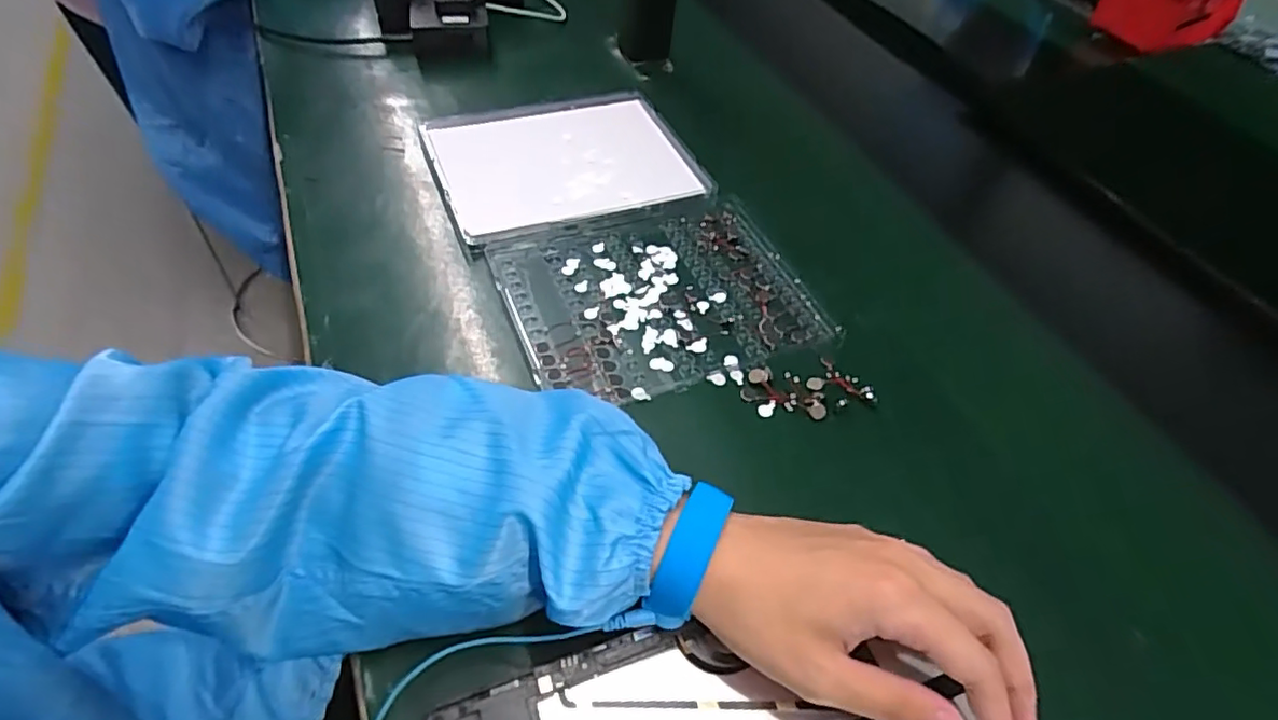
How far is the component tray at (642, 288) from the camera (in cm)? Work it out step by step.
Opposite edges: (518, 338), (798, 277)
Actual size ≈ 20.7 cm
Apparent size = √((798 − 518)² + (338 − 277)²) = 287 px
Focal length ≈ 650 px
Distance = focal length × actual size ÷ apparent size = 650 × 20.7 ÷ 287 = 46.9 cm
